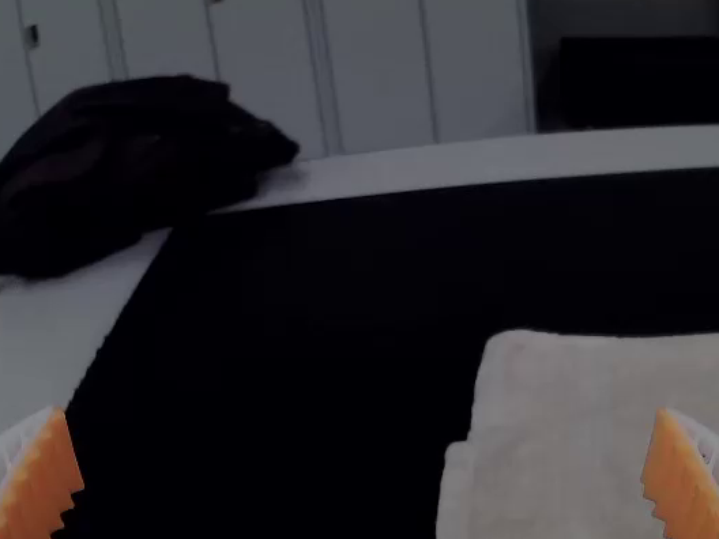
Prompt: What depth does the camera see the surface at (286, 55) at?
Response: 3.313 meters.

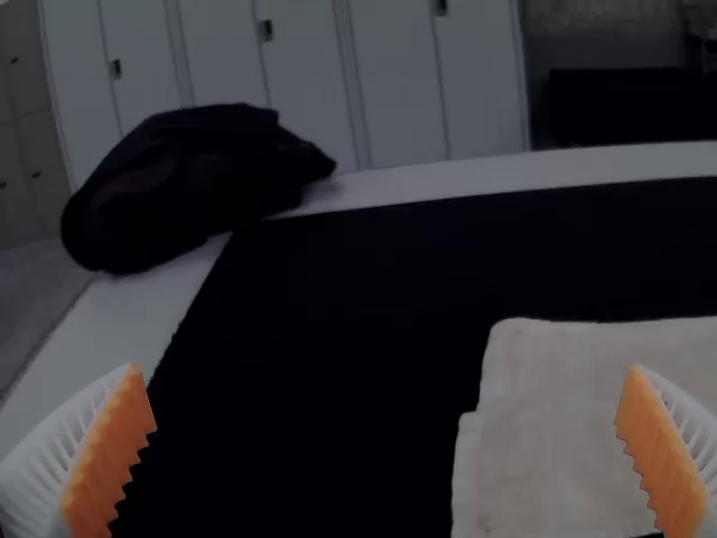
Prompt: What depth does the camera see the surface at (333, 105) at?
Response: 3.333 meters.

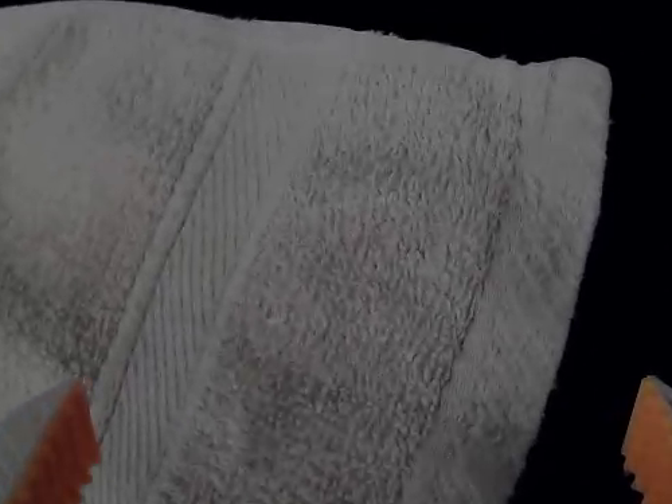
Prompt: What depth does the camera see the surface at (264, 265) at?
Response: 0.151 meters.

